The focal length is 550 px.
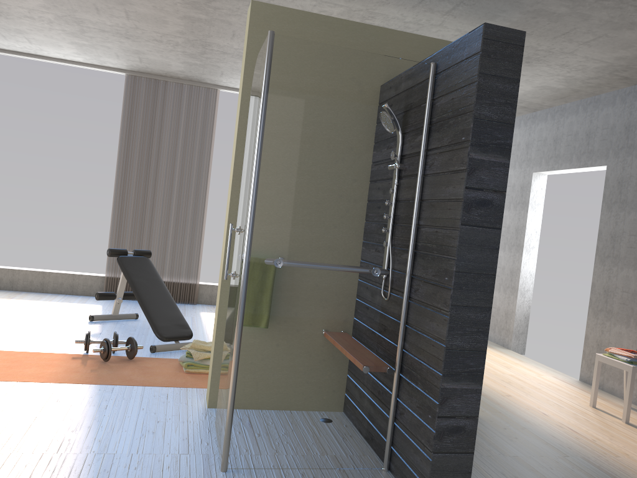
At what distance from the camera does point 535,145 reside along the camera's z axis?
248 inches

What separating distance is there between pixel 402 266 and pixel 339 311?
0.39m

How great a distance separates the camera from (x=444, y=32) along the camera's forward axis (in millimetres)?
4199

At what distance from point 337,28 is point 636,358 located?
323cm

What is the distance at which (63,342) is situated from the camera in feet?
14.9

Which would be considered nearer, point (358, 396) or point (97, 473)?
point (97, 473)

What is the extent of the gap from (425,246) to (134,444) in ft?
5.81

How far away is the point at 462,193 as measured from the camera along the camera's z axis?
2370 millimetres

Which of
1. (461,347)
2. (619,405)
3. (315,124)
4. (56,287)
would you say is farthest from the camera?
(56,287)

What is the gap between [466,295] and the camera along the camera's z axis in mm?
2395

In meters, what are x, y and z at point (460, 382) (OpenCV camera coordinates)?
(0.62, 0.63, 2.41)

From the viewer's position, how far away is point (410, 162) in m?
2.74

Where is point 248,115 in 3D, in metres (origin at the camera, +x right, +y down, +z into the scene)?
(-0.39, -0.69, 3.07)

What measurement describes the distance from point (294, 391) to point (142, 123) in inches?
197

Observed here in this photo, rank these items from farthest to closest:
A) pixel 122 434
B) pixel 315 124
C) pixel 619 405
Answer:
pixel 619 405
pixel 122 434
pixel 315 124

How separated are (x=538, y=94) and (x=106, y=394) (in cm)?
486

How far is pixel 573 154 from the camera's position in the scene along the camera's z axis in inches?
223

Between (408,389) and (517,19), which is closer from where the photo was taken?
(408,389)

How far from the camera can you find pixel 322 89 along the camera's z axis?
2613 mm

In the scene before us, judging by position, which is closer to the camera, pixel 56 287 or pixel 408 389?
pixel 408 389

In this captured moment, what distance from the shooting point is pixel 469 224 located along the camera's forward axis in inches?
93.7

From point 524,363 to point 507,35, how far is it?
4.21 metres

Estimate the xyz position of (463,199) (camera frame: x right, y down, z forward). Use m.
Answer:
(0.62, -0.17, 2.36)
